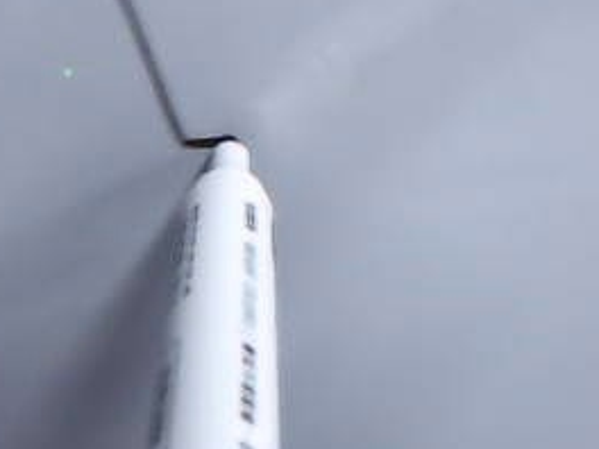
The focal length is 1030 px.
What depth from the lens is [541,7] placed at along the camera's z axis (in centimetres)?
16.0

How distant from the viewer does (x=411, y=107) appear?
15.6 centimetres

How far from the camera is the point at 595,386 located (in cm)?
17.4

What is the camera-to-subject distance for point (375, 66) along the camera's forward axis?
0.155 m
